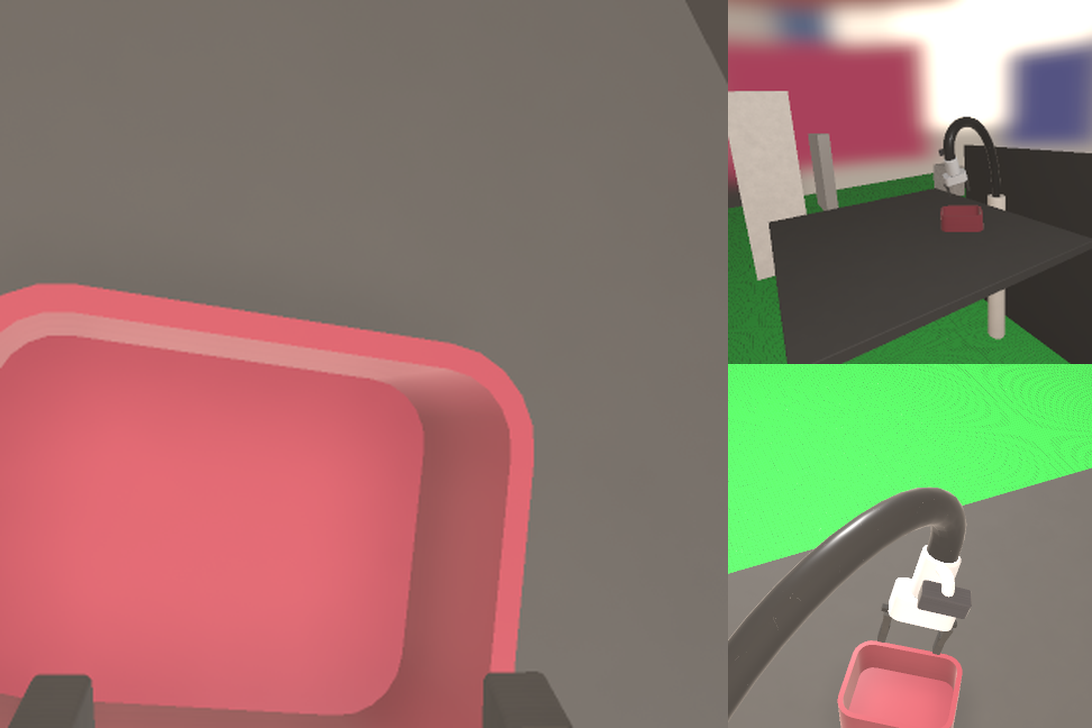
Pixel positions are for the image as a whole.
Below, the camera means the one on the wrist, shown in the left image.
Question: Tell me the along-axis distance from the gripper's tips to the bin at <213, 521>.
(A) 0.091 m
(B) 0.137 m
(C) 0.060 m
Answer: B

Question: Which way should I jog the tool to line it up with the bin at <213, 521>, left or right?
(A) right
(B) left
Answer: B

